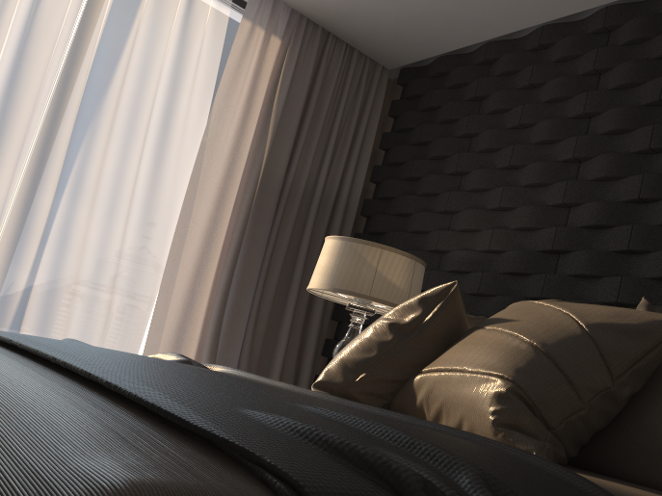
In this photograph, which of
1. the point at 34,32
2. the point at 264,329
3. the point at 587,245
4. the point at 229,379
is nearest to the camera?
the point at 229,379

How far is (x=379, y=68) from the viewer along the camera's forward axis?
4923 millimetres

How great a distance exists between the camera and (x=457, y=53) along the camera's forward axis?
457 centimetres

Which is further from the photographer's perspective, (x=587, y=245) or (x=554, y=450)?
(x=587, y=245)

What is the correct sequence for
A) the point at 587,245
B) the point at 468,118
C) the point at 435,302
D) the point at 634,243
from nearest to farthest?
the point at 435,302
the point at 634,243
the point at 587,245
the point at 468,118

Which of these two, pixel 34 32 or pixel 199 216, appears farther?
pixel 199 216

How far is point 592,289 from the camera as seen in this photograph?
3.10 metres

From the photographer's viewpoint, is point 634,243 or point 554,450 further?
point 634,243

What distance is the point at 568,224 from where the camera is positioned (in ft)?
11.0

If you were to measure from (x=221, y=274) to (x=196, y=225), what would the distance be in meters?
0.26

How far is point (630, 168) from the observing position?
3.10m

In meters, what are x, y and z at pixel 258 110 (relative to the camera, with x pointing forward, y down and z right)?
(4.41, -0.70, -0.36)

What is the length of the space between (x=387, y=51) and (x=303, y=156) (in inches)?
29.8

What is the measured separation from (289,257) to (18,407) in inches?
143

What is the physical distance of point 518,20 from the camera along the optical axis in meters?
3.88

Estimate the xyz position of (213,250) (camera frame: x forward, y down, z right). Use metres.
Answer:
(4.28, 0.01, -0.56)

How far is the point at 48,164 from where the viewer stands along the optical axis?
151 inches

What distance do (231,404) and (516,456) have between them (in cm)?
45

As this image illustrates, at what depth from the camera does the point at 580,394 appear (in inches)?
70.0

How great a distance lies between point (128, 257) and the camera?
4.15 metres

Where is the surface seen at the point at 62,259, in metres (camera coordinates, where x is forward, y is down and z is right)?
(3.93, 0.05, -1.15)

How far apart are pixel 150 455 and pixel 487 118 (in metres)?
3.41

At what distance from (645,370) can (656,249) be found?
3.85 ft
